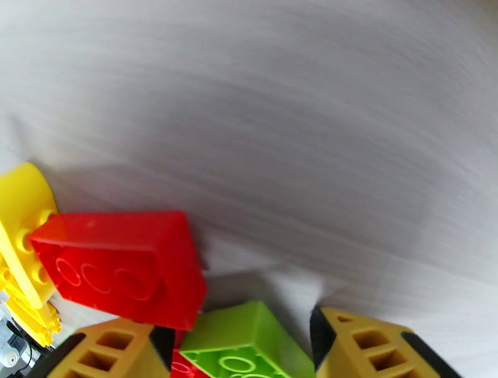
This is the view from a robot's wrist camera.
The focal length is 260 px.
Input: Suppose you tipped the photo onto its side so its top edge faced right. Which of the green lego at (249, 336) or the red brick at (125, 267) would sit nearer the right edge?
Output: the red brick
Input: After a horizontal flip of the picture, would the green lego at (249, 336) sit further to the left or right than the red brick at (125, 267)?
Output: left
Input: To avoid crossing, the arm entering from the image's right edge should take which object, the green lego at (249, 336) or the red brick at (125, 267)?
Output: the green lego
